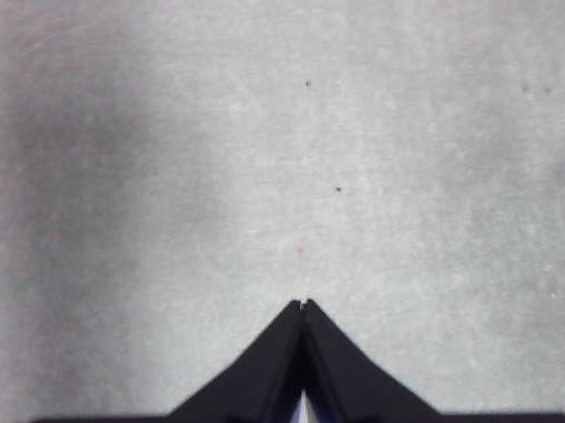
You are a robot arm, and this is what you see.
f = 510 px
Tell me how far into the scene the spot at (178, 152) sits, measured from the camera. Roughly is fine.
It's roughly 30 centimetres from the lens.

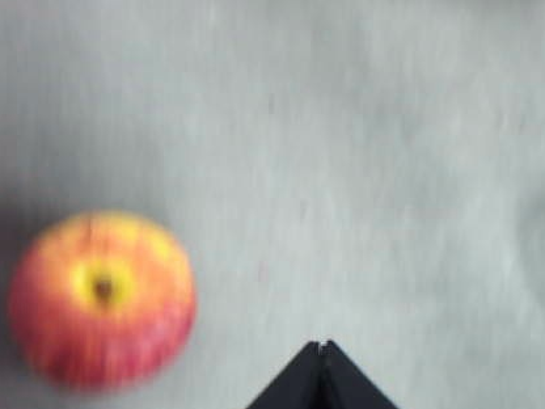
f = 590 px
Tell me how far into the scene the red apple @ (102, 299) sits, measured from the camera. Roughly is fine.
It's roughly 23 centimetres from the lens.

